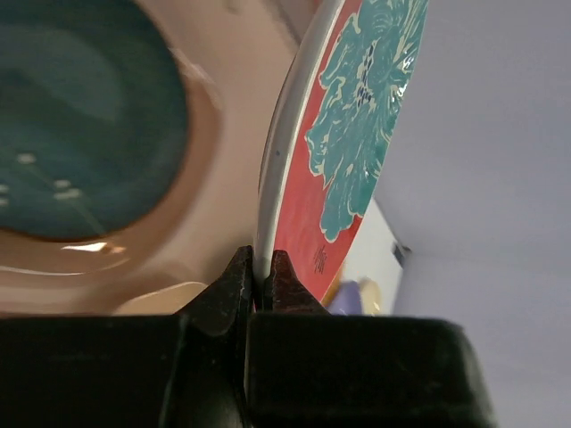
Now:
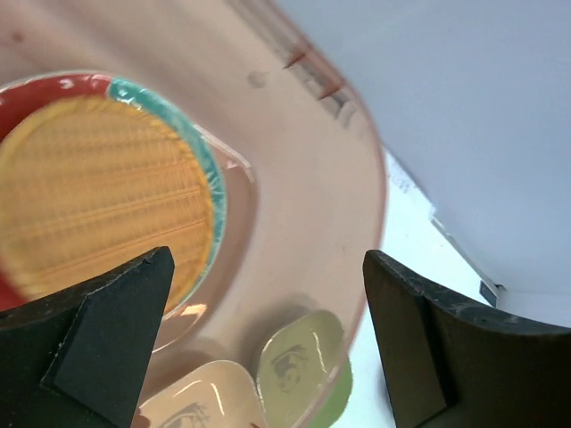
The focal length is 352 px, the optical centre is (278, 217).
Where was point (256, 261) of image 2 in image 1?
[215, 193]
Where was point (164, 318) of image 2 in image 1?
[123, 236]
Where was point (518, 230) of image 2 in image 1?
[434, 199]
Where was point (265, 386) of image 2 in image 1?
hidden
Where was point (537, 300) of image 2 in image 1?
[434, 262]
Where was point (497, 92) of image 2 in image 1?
[448, 67]
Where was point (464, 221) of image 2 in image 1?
[392, 186]
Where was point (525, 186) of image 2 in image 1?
[449, 159]
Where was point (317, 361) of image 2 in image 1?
hidden
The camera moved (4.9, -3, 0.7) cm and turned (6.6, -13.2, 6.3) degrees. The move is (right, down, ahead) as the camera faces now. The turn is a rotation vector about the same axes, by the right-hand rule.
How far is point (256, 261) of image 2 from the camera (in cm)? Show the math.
Match in image 1: (215, 193)
Lens distortion: small
Without the rotation = (215, 193) rotated by (-6.6, 13.2, -6.3) degrees = (297, 236)
Parallax in x = 297 − 256 = 41 px
Pixels from centre = 297 − 278 = 19 px
Depth = (focal length × move right − pixels from centre × move ahead) ÷ parallax = (352 × 4.9 − 19 × 0.7) ÷ 41 = (1724.8 − 13.3) ÷ 41 = 1711.5 ÷ 41 = 41.7 cm
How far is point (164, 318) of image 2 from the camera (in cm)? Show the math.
Match in image 1: (123, 236)
Lens distortion: small
Without the rotation = (123, 236) rotated by (-6.6, 13.2, -6.3) degrees = (216, 286)
Parallax in x = 216 − 164 = 52 px
Pixels from centre = 216 − 278 = -62 px
Depth = (focal length × move right − pixels from centre × move ahead) ÷ parallax = (352 × 4.9 − (-62) × 0.7) ÷ 52 = (1724.8 − (-43.4)) ÷ 52 = 1768.2 ÷ 52 = 34.0 cm
